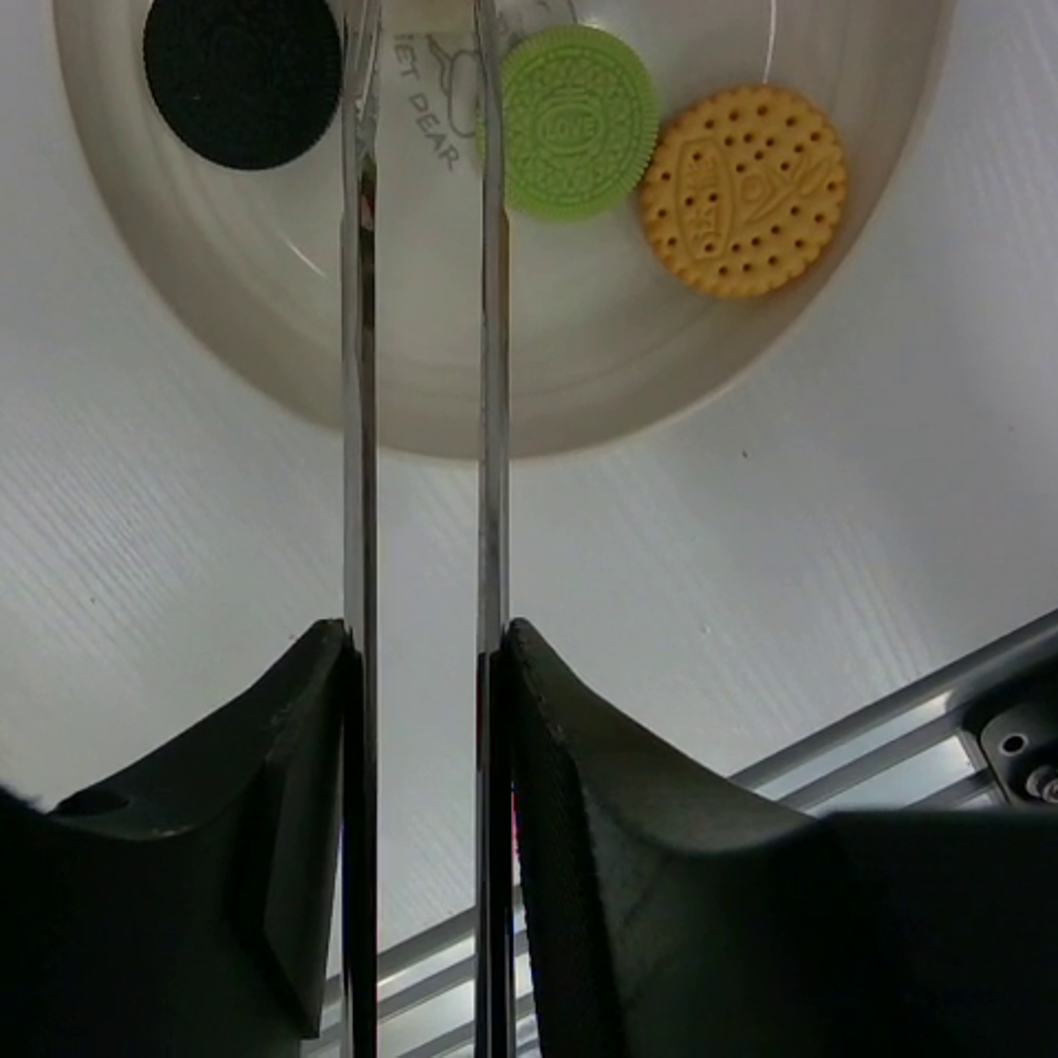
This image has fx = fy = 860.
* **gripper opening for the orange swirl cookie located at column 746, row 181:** 0.05 m.
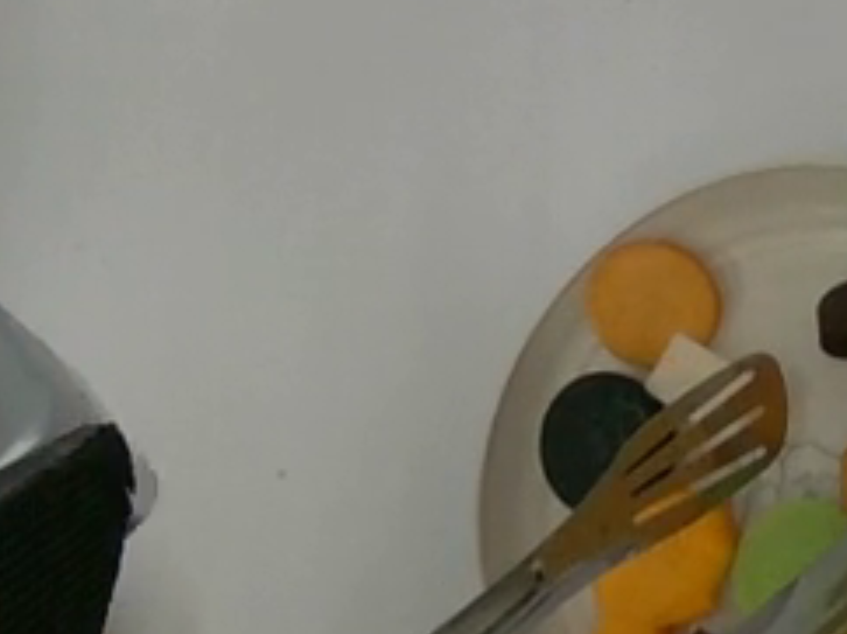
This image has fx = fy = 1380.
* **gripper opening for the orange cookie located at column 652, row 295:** 0.04 m.
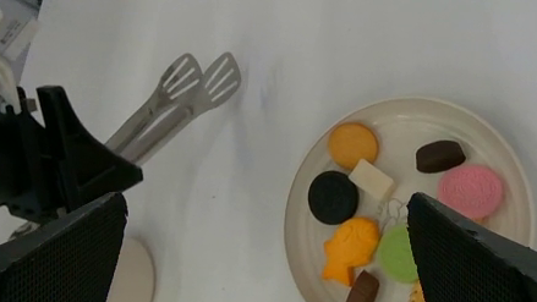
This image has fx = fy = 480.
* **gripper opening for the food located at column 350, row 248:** 0.04 m.
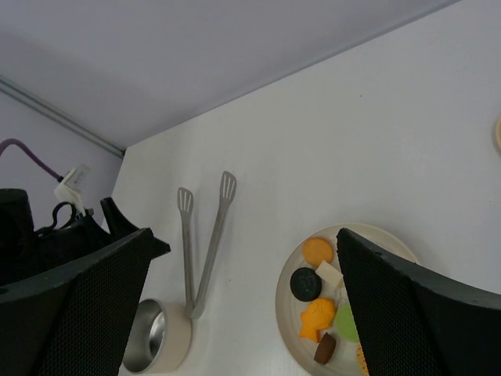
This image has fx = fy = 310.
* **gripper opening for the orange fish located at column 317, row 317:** 0.04 m.
